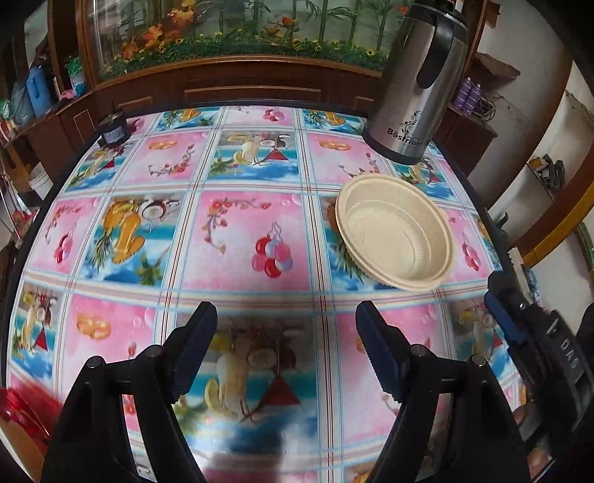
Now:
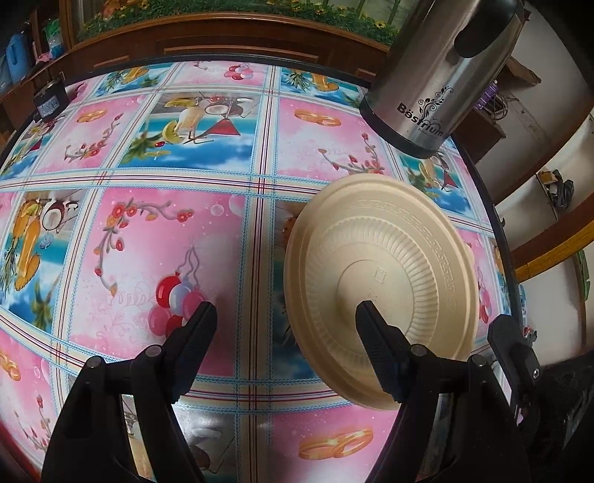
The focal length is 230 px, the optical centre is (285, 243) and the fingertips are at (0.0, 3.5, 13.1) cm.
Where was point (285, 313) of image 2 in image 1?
[336, 253]
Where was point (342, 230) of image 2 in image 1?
[360, 208]
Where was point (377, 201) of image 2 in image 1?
[378, 190]
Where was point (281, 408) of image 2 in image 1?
[341, 310]
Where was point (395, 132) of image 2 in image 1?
[388, 148]
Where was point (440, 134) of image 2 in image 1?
[419, 145]
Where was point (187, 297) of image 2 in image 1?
[277, 248]
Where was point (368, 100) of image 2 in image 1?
[367, 128]
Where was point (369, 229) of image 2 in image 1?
[377, 208]
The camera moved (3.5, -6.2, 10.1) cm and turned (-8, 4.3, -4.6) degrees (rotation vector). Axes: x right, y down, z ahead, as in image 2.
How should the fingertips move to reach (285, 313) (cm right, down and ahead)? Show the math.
Same point in image 1: (336, 253)
Lens distortion: small
With the camera's turn undone = (336, 253) rotated by (8, -4.3, 4.6) degrees = (319, 224)
Shift in y = 224 - 313 = -89 px
Pixels from centre = 224 - 243 = -19 px
Depth = (focal length * move down - pixels from centre * move ahead) / shift = (230 * (-6.2) - (-19) * 10.1) / (-89) = (-1426 - (-191.9)) / (-89) = -1234.1 / (-89) = 13.9 cm
Right of the camera ≈ 0.0 cm
Down from the camera ≈ 4.4 cm
From the fingertips = (right, down, depth) - fingertips = (0.0, 4.4, 13.9) - (0.0, 3.5, 13.1) = (0.0, 0.9, 0.8) cm
If I closed now, would that point be between the fingertips? maybe
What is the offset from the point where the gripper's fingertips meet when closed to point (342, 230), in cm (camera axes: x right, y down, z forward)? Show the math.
Same point in image 1: (360, 208)
Lens distortion: small
With the camera's turn undone = (360, 208) rotated by (8, -4.3, 4.6) degrees = (347, 181)
Shift in y = 181 - 230 = -49 px
Pixels from centre = 181 - 243 = -62 px
Depth = (focal length * move down - pixels from centre * move ahead) / shift = (230 * (-6.2) - (-62) * 10.1) / (-49) = (-1426 - (-626.2)) / (-49) = -799.8 / (-49) = 16.3 cm
Right of the camera = (x - centre x) * depth / focal length = (342 - 285) * 16.3 / 230 = 4.0 cm
Down from the camera = (y - centre y) * depth / focal length = (230 - 243) * 16.3 / 230 = -0.9 cm
From the fingertips = (right, down, depth) - fingertips = (4.0, -0.9, 16.3) - (0.0, 3.5, 13.1) = (4.0, -4.4, 3.2) cm
If I closed now, would that point be between the fingertips? no
